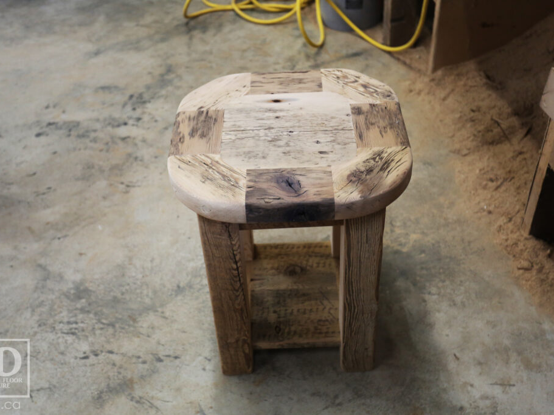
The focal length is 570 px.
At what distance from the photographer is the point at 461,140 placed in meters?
2.27

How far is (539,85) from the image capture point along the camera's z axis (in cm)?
229

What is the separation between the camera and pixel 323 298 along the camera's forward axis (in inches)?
64.7

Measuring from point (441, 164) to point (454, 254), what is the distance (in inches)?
18.4

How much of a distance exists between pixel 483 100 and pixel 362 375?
1410mm

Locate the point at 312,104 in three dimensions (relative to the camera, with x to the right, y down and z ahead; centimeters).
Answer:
(9, -25, 140)

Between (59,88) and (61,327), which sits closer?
(61,327)

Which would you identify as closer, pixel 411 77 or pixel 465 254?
pixel 465 254

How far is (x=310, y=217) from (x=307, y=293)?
0.56 metres

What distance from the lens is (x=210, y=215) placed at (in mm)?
1166

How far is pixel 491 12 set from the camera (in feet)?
7.99

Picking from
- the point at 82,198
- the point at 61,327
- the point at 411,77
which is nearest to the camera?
the point at 61,327

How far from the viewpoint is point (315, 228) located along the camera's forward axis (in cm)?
200

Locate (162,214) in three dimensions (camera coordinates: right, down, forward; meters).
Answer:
(-0.41, 0.02, 2.05)

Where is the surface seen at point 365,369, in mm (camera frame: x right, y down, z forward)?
(235, 429, 1526)

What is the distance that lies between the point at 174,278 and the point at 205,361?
340mm

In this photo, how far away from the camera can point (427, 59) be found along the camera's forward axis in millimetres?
2748

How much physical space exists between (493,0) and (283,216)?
178cm

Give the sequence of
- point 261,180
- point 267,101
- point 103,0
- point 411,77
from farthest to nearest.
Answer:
point 103,0 > point 411,77 > point 267,101 > point 261,180

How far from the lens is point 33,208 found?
2098 millimetres

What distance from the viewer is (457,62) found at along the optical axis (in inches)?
102

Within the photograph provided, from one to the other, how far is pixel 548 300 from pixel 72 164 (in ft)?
5.83

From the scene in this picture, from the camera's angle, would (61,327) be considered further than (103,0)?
No
